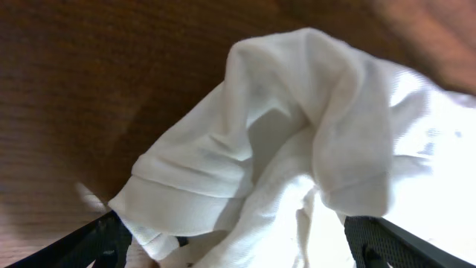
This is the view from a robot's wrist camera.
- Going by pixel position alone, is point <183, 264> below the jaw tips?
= yes
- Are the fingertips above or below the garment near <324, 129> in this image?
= below
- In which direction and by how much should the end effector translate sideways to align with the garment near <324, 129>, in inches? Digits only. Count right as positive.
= +1.0
